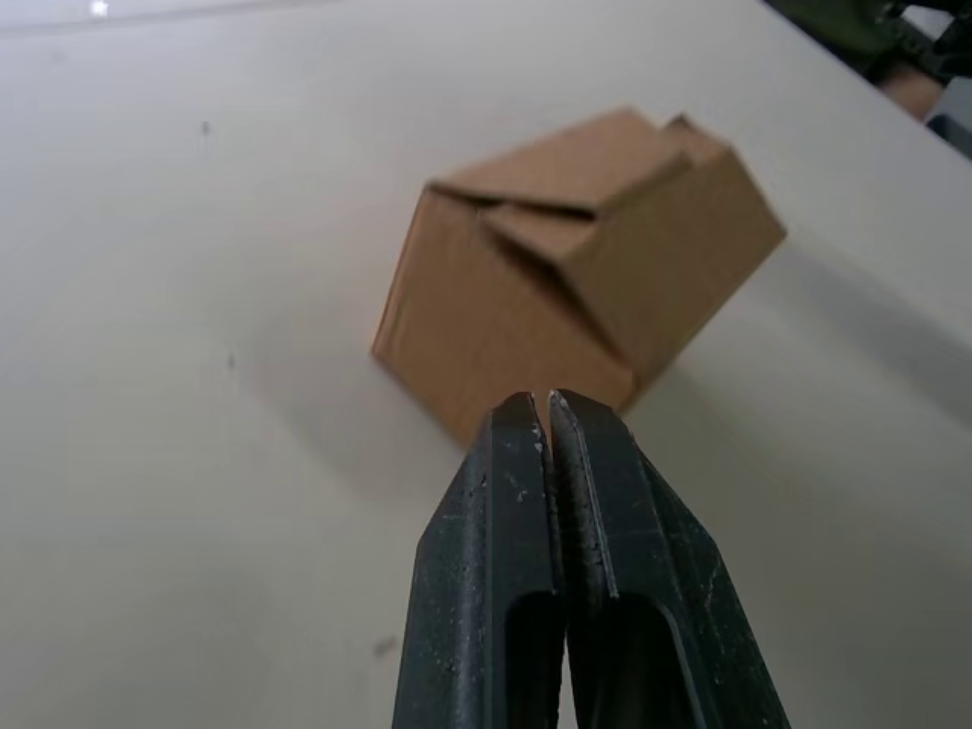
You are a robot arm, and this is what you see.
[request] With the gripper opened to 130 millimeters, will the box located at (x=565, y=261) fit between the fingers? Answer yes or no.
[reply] yes
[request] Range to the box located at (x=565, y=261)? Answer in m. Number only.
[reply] 0.134
